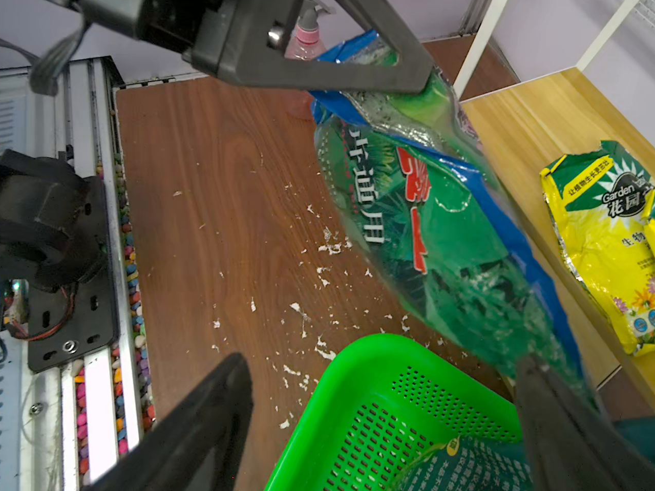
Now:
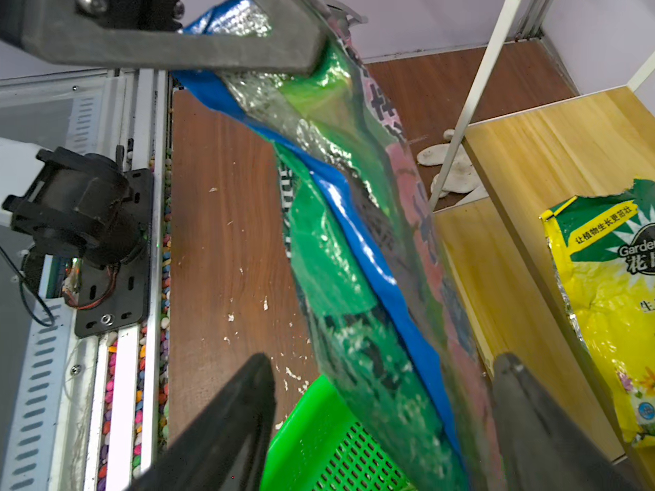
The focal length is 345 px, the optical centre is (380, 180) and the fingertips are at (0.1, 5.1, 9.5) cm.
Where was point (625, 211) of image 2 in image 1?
[604, 164]
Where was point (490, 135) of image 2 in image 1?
[474, 113]
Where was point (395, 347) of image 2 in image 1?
[521, 279]
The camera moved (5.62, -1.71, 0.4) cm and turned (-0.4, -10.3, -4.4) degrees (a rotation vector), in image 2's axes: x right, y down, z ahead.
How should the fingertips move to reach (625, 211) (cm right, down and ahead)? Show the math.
In image 1: (604, 164)
Lens distortion: small
Without the rotation = (604, 164) rotated by (0.4, 10.3, 4.4) degrees = (706, 181)
Parallax in x = 706 - 625 = 81 px
Pixels from centre = 706 - 380 = 326 px
Depth = (focal length * move right - pixels from centre * move ahead) / parallax = (345 * 5.62 - 326 * 0.4) / 81 = (1938.9 - 130.4) / 81 = 1808.5 / 81 = 22.3 cm
Right of the camera = (x - centre x) * depth / focal length = (625 - 380) * 22.3 / 345 = 15.8 cm
Down from the camera = (y - centre y) * depth / focal length = (211 - 180) * 22.3 / 345 = 2.0 cm
Offset = (right, down, depth) - fingertips = (15.8, 2.0, 22.3) - (0.1, 5.1, 9.5) = (15.7, -3.1, 12.8) cm
Between the fingers? no
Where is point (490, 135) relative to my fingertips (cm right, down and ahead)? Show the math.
In image 1: (474, 113)
Lens distortion: small
Without the rotation = (474, 113) rotated by (0.4, 10.3, 4.4) degrees = (550, 116)
Parallax in x = 550 - 490 = 60 px
Pixels from centre = 550 - 380 = 170 px
Depth = (focal length * move right - pixels from centre * move ahead) / parallax = (345 * 5.62 - 170 * 0.4) / 60 = (1938.9 - 68) / 60 = 1870.9 / 60 = 31.2 cm
Right of the camera ~ 10.0 cm
Down from the camera ~ -3.8 cm
Offset = (right, down, depth) - fingertips = (10.0, -3.8, 31.2) - (0.1, 5.1, 9.5) = (9.9, -8.9, 21.7) cm
Between the fingers? no
